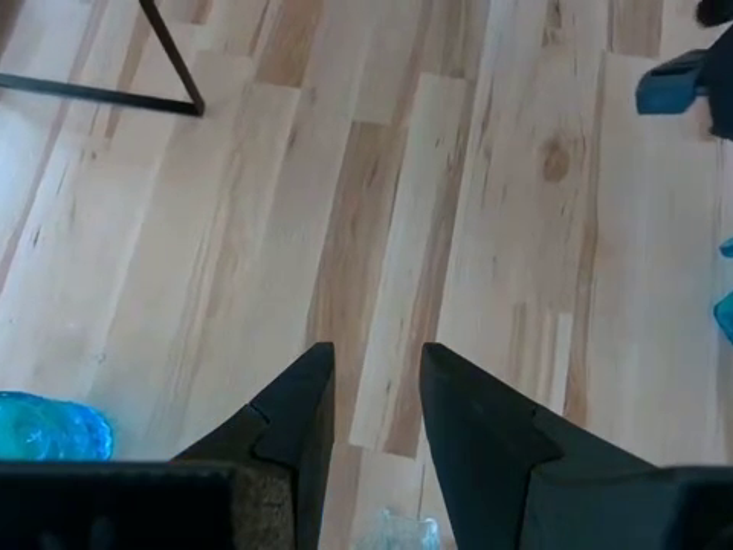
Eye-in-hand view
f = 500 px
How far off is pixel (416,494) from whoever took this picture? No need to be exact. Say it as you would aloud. thirty-one centimetres
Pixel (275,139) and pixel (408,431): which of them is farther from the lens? pixel (275,139)
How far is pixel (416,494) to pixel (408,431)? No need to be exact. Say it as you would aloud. four centimetres
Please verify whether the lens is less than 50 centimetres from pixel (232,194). yes
